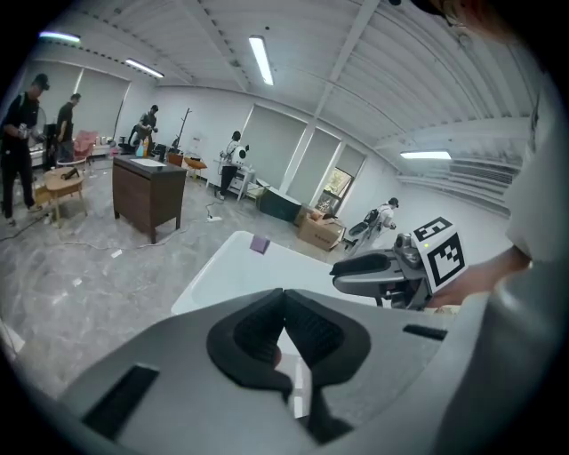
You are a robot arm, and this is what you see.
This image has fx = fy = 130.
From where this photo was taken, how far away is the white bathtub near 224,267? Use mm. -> 763
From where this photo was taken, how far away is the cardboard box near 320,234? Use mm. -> 2798
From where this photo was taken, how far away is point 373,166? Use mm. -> 3489
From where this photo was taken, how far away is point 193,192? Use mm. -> 2731
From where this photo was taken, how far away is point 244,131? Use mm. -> 3381
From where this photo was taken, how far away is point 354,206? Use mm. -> 3910
